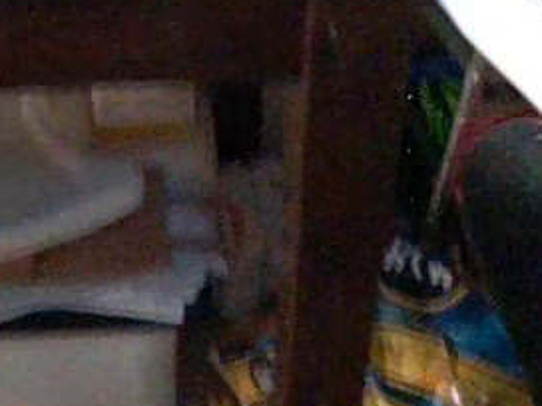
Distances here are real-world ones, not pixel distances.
Euclidean distance the spot at [493, 184] to the spot at [60, 301]: 0.779 meters
the spot at [511, 158] distance from viewpoint: 0.096 meters
straight-line distance the spot at [455, 321] to the spot at [98, 14]: 0.577 meters
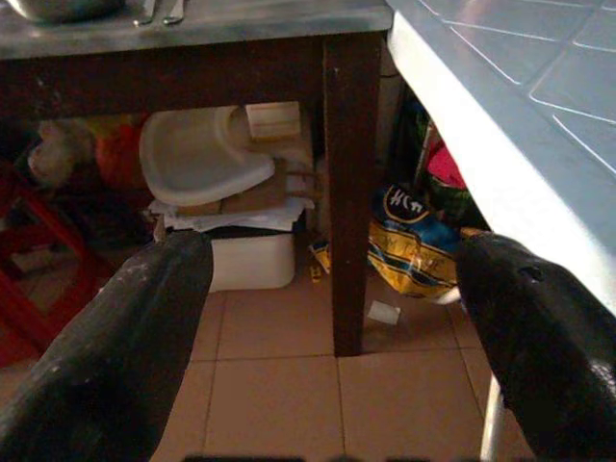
Euclidean distance the crumpled yellow-and-blue plastic bag located at [415, 243] to the spot at [506, 217]: 0.660 meters
the spot at [506, 217] distance from viewpoint: 0.178 meters
straight-line distance the spot at [506, 160] to the spot at [502, 324]: 0.123 meters
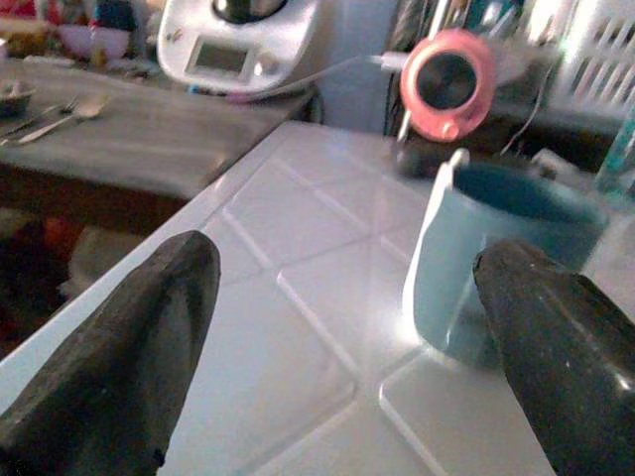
Euclidean distance the white handle located at [434, 212] to the spot at [538, 95]: 0.504 meters
the spot at [157, 436] distance from viewpoint: 0.068 meters
straight-line distance the spot at [521, 121] to the spot at [157, 436]: 0.667 meters
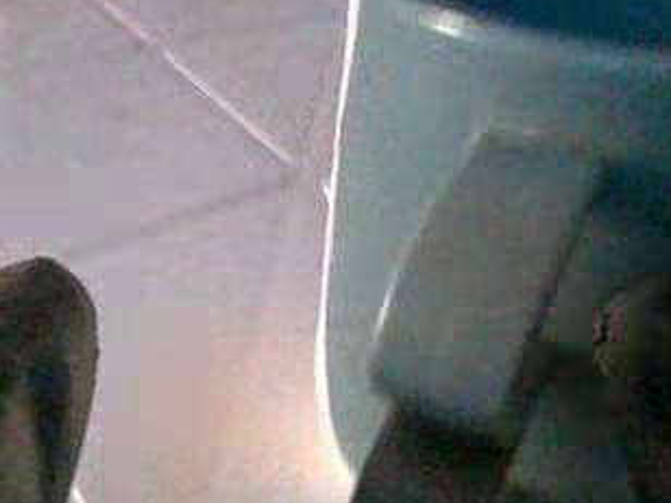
Euclidean distance the blue mug located at [628, 183] to the spot at [502, 221]: 0.017 meters
the blue mug located at [628, 183] distance from viewpoint: 0.097 meters
straight-line distance the spot at [112, 488] to the spot at [227, 264]: 0.073 meters
